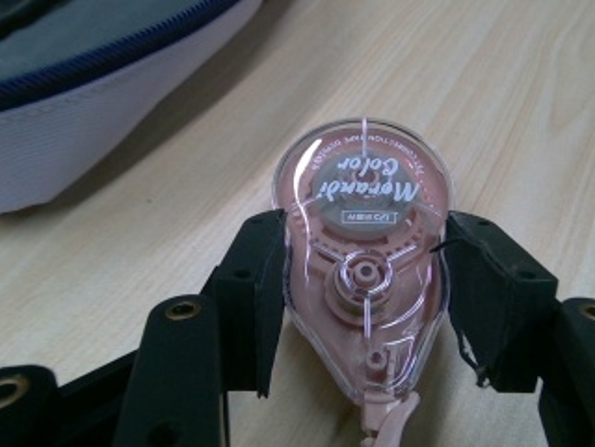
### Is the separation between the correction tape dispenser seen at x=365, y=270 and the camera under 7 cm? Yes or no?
no

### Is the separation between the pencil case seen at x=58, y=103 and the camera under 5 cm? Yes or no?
no

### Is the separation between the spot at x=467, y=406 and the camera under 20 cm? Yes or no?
yes

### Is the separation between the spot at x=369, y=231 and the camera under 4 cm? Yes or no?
no

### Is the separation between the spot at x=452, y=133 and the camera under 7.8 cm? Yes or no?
no

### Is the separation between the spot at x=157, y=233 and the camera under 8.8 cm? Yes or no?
no

